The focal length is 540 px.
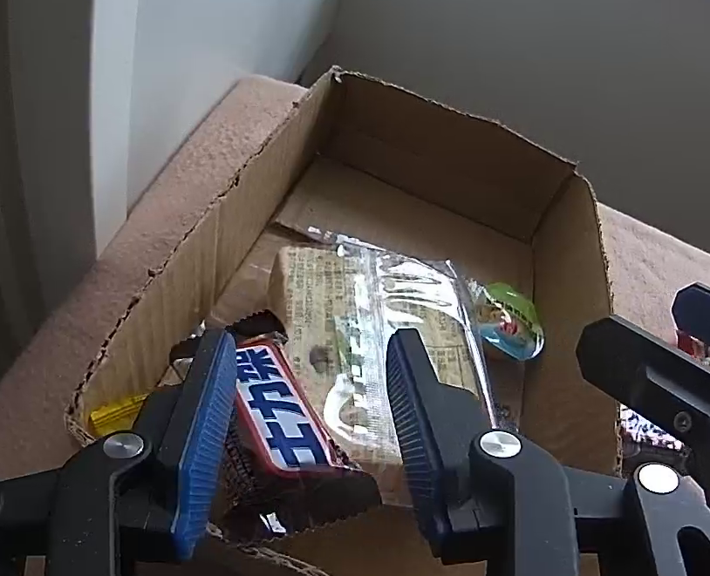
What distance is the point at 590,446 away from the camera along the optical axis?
0.188m

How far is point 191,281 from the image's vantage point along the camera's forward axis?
0.638 ft

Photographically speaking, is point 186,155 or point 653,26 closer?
point 186,155

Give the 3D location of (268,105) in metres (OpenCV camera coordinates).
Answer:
(-0.062, -0.132, 0.368)

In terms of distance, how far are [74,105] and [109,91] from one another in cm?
1.7

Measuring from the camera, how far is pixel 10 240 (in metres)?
0.243

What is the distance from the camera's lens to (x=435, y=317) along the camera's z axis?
0.219 meters

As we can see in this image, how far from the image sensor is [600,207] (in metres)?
0.408

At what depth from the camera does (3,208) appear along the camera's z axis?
0.225 m

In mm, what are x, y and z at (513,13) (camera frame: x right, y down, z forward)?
(246, -400, 702)

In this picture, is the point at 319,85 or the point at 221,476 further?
the point at 319,85

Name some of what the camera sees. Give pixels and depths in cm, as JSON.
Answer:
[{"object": "yellow sweet", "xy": [115, 415], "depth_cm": 14.4}, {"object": "red-and-blue chocolate bar", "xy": [283, 427], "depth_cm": 13.8}, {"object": "green jelly cup", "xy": [509, 328], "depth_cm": 25.5}, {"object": "wrapped bread pack", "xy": [365, 314], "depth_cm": 21.1}, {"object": "open cardboard box", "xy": [569, 254], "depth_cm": 28.1}]

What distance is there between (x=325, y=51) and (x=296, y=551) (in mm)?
782

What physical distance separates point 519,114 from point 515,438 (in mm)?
827

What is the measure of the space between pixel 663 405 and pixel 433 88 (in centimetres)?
78.6

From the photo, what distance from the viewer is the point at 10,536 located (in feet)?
0.211

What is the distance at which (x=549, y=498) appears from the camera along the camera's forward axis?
0.071 metres

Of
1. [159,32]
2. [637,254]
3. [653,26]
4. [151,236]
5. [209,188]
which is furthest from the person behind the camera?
[653,26]
